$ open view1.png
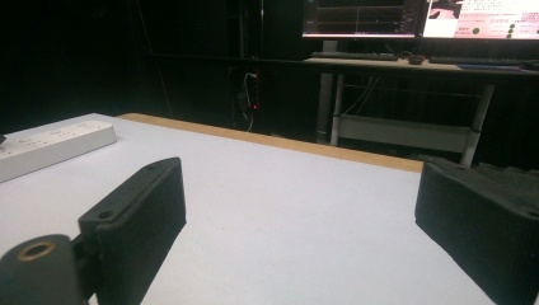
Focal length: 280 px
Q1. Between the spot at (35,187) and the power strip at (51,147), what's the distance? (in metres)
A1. It comes to 0.08m.

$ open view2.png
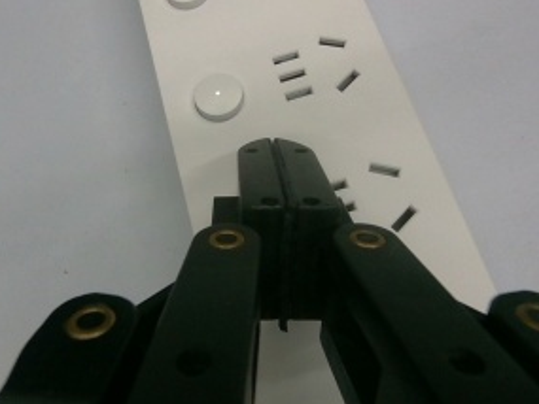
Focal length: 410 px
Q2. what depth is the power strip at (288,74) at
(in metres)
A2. Roughly 0.13m.

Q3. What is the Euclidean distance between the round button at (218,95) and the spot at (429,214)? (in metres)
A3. Looks like 0.07m.

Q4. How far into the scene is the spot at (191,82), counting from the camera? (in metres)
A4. About 0.13m from the camera.

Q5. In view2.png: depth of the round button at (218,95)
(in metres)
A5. Roughly 0.13m from the viewpoint.

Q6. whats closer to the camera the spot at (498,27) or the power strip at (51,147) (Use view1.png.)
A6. It looks like the power strip at (51,147) is nearer.

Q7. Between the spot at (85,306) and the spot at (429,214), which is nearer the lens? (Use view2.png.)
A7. Pretty sure it's the spot at (85,306).

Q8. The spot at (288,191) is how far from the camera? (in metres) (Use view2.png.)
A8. Approximately 0.09m.

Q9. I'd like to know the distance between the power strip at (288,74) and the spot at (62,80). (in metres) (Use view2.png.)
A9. Estimated: 0.10m.

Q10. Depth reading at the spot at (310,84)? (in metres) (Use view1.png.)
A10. Close to 2.14m.

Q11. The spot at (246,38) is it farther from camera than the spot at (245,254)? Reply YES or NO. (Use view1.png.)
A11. YES

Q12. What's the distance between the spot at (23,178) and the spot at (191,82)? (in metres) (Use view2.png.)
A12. The distance is about 0.08m.

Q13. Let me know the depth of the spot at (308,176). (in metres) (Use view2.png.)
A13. The spot at (308,176) sits about 0.09m away.

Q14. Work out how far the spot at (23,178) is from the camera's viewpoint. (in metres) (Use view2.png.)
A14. It's 0.15m away.

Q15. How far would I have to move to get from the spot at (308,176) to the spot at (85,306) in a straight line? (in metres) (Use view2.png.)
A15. Just about 0.05m.

